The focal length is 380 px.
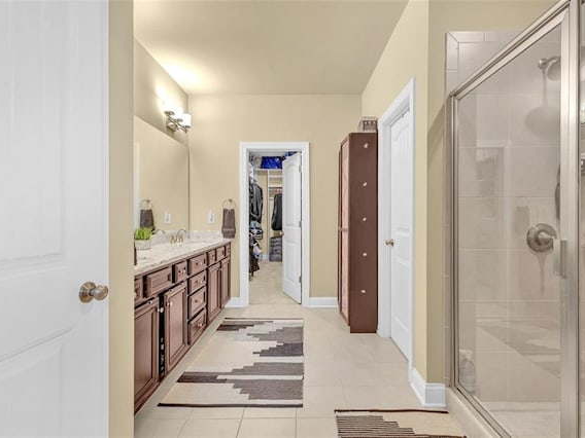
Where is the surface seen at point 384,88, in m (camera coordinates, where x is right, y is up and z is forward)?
(0.85, 1.20, 3.46)

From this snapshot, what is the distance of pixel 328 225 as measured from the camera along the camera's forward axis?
4.72 metres

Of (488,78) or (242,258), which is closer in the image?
(488,78)

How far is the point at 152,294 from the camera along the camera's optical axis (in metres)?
2.20

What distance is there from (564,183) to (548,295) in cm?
57

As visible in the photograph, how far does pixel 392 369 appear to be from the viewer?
2804mm

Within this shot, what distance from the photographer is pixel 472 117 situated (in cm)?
211

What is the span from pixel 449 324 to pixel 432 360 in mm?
248

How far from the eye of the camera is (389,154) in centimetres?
353

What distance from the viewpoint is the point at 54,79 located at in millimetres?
1059

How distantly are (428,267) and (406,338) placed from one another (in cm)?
102

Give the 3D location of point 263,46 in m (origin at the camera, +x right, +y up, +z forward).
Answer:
(-0.26, 1.54, 3.37)

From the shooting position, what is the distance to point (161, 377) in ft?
7.63

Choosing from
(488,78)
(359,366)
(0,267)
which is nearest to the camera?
(0,267)

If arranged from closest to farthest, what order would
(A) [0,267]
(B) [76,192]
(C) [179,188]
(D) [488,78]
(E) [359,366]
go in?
(A) [0,267]
(B) [76,192]
(D) [488,78]
(E) [359,366]
(C) [179,188]

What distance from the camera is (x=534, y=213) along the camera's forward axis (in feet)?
6.00

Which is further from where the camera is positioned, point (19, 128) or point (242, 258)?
point (242, 258)

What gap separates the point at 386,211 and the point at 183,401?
90.9 inches

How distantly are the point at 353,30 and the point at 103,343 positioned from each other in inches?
115

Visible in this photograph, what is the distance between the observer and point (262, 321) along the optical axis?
409 centimetres

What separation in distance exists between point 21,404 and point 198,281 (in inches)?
89.0

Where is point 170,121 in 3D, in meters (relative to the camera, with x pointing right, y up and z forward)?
(-1.33, 1.07, 4.15)

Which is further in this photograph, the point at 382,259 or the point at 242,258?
the point at 242,258
